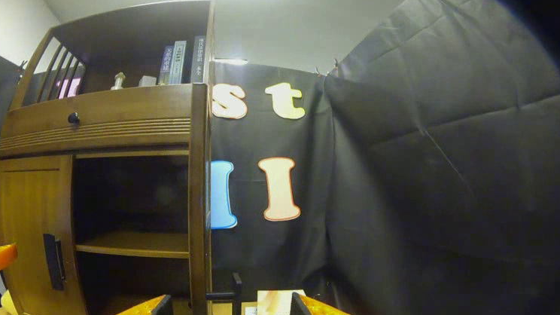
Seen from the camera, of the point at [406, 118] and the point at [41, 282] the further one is the point at [406, 118].
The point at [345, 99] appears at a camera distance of 111.5 centimetres.
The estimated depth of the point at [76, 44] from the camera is 57.0 centimetres.
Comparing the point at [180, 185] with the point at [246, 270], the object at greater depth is the point at [246, 270].
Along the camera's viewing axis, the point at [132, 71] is 77.3 centimetres out.
